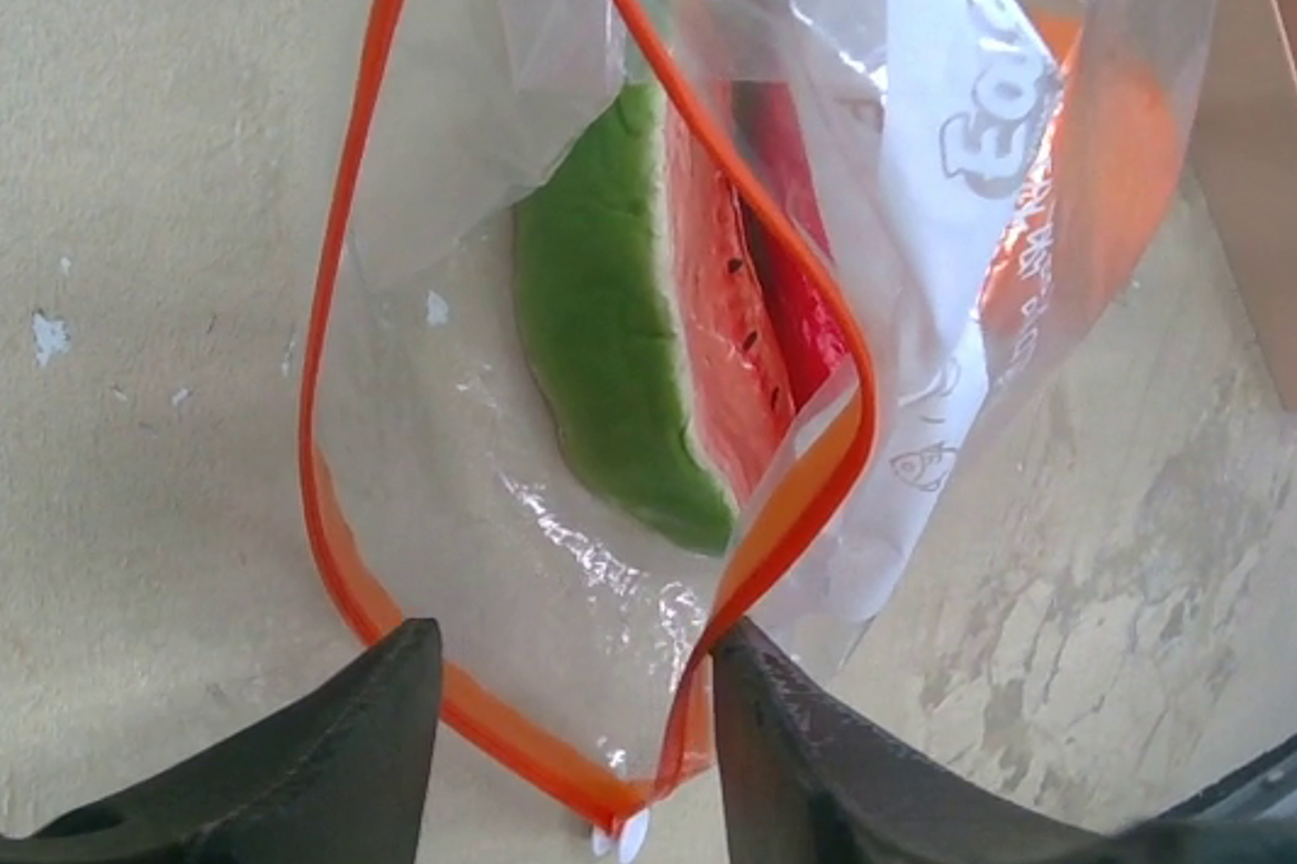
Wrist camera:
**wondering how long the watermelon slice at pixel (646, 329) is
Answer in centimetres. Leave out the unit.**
9.6

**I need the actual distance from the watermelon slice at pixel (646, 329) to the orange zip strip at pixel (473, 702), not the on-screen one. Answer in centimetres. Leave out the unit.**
9.3

